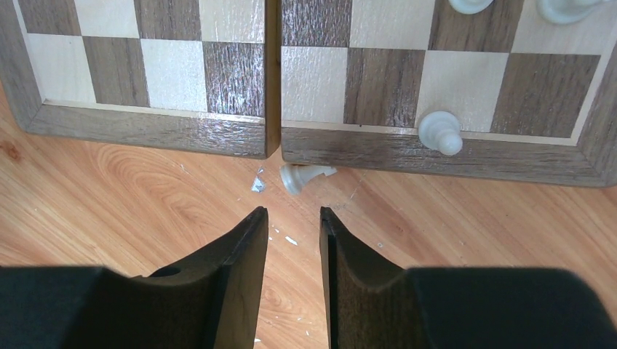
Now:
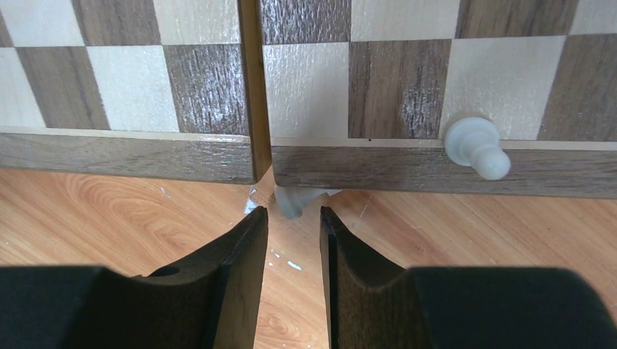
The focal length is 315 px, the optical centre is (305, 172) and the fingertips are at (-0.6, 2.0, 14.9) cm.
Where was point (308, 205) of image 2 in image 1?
[307, 183]
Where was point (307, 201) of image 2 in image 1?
[307, 180]
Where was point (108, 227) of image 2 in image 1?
[129, 198]
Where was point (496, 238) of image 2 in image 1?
[464, 222]
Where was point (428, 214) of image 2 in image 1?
[408, 198]
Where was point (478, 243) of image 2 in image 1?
[449, 226]
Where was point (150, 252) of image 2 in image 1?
[164, 223]
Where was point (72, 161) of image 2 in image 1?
[113, 132]
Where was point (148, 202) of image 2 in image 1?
[168, 177]
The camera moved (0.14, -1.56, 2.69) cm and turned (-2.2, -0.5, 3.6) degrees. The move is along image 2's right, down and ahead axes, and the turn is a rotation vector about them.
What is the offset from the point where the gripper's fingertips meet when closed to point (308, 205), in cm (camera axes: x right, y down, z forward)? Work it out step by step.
Match in image 1: (307, 183)
Lens distortion: small
Without the rotation = (307, 183) rotated by (2.2, 0.5, -3.6) degrees = (310, 171)
Shift in y = 171 - 205 = -34 px
Pixels from centre = 171 - 172 = -1 px
Depth = (focal length * move down - pixels from centre * move ahead) / shift = (315 * (-1.56) - (-1) * 2.69) / (-34) = (-491.4 - (-2.69)) / (-34) = -488.71 / (-34) = 14.4 cm
Right of the camera = (x - centre x) * depth / focal length = (308 - 305) * 14.4 / 315 = 0.1 cm
Down from the camera = (y - centre y) * depth / focal length = (205 - 172) * 14.4 / 315 = 1.5 cm
From the fingertips = (right, down, depth) - fingertips = (0.1, 1.5, 14.4) - (-0.6, 2.0, 14.9) = (0.7, -0.5, -0.5) cm
Between the fingers? yes
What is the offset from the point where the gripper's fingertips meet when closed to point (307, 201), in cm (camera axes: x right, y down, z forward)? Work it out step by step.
Match in image 1: (307, 180)
Lens distortion: small
Without the rotation = (307, 180) rotated by (2.2, 0.5, -3.6) degrees = (310, 168)
Shift in y = 168 - 201 = -33 px
Pixels from centre = 168 - 172 = -4 px
Depth = (focal length * move down - pixels from centre * move ahead) / shift = (315 * (-1.56) - (-4) * 2.69) / (-33) = (-491.4 - (-10.76)) / (-33) = -480.64 / (-33) = 14.6 cm
Right of the camera = (x - centre x) * depth / focal length = (307 - 305) * 14.6 / 315 = 0.1 cm
Down from the camera = (y - centre y) * depth / focal length = (201 - 172) * 14.6 / 315 = 1.3 cm
From the fingertips = (right, down, depth) - fingertips = (0.1, 1.3, 14.6) - (-0.6, 2.0, 14.9) = (0.7, -0.7, -0.3) cm
Between the fingers? yes
